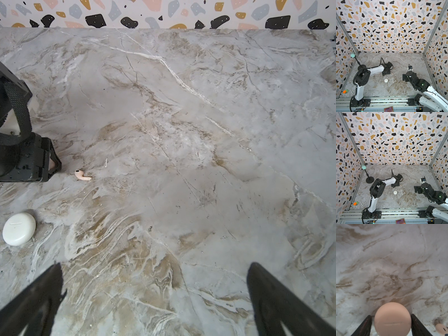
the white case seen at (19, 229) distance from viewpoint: 29.1 centimeters
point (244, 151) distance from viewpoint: 37.0 centimeters
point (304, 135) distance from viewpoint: 38.3 centimeters
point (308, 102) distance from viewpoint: 41.5 centimeters
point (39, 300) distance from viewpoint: 7.3 centimeters
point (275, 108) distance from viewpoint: 40.9 centimeters
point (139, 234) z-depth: 30.9 centimeters
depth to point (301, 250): 30.4 centimeters
